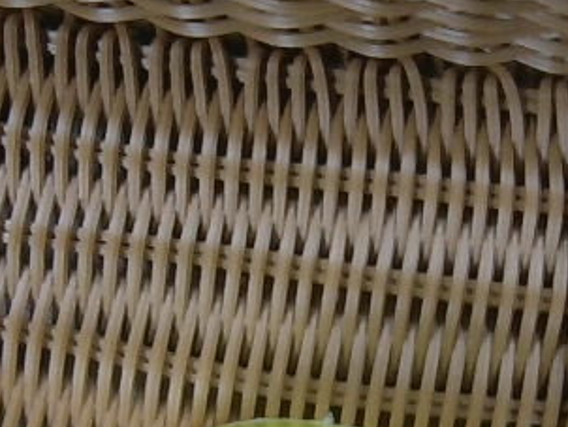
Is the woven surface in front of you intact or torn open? Intact
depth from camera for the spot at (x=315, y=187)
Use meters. 0.187 metres
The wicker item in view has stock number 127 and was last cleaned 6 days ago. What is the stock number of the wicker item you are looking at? The wicker item's stock number is 127.
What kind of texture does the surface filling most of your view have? A woven, wicker-like texture
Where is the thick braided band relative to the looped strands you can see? The braided band is above the looped strands.
